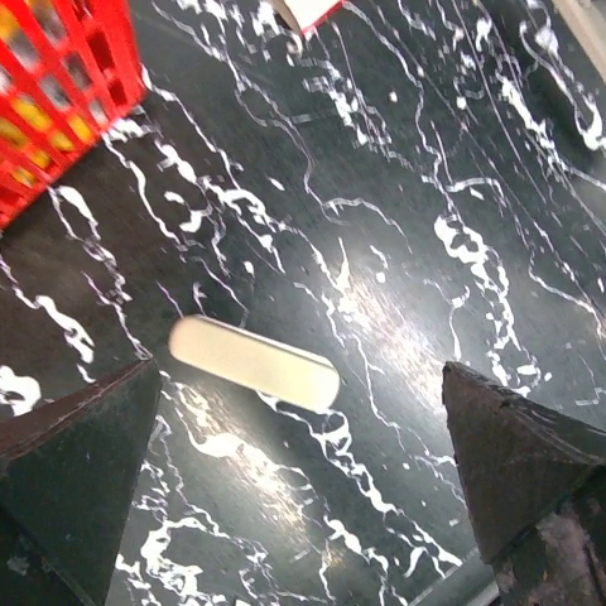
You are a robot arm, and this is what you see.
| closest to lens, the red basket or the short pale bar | the red basket |
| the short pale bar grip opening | 0.032 m |
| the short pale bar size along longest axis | 0.105 m |
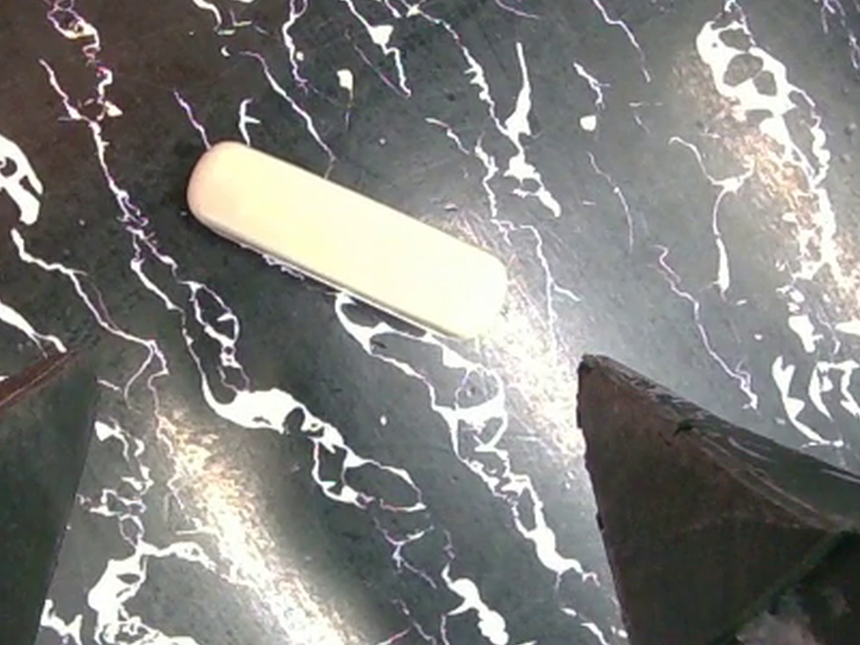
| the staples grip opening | 0.029 m |
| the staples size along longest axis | 0.105 m |
